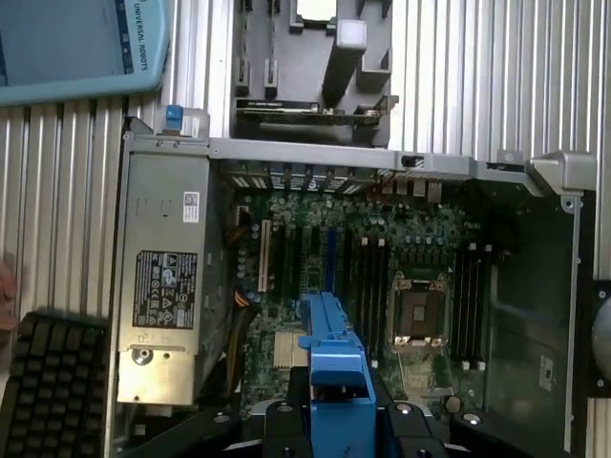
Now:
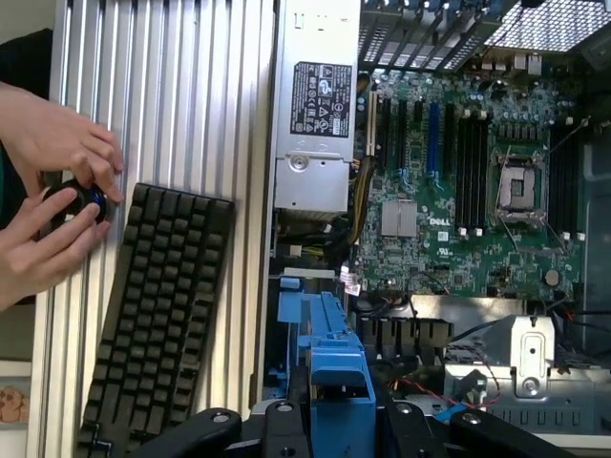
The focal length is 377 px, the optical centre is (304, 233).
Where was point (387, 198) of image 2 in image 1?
[282, 327]
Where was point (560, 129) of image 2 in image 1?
[465, 252]
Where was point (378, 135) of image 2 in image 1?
[273, 263]
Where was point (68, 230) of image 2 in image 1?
out of view
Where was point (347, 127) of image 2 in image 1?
[191, 319]
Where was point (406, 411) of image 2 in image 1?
on the gripper
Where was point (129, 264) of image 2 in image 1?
[15, 401]
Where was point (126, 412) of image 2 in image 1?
out of view
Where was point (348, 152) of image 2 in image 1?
[193, 344]
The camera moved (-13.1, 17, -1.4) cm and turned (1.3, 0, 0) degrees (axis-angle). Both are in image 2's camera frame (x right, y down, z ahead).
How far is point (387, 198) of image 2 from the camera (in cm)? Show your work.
In image 1: (282, 327)
Lens distortion: small
With the camera's turn undone = (282, 327) rotated by (-1.3, 0, 0) degrees = (282, 336)
Parallax in y = 336 − 198 = 138 px
Pixels from centre = 336 − 233 = 103 px
Depth = (focal length × move down − pixels from centre × move ahead) ÷ parallax = (377 × 17 − 103 × (-1.4)) ÷ 138 = (6409 − (-144.2)) ÷ 138 = 6553.2 ÷ 138 = 47.5 cm
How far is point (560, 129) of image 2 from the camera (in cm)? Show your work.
In image 1: (465, 252)
Lens distortion: small
With the camera's turn undone = (465, 252) rotated by (-1.3, 0, 0) degrees = (465, 261)
Parallax in y = 261 − 129 = 132 px
Pixels from centre = 261 − 233 = 28 px
Depth = (focal length × move down − pixels from centre × move ahead) ÷ parallax = (377 × 17 − 28 × (-1.4)) ÷ 132 = (6409 − (-39.2)) ÷ 132 = 6448.2 ÷ 132 = 48.9 cm
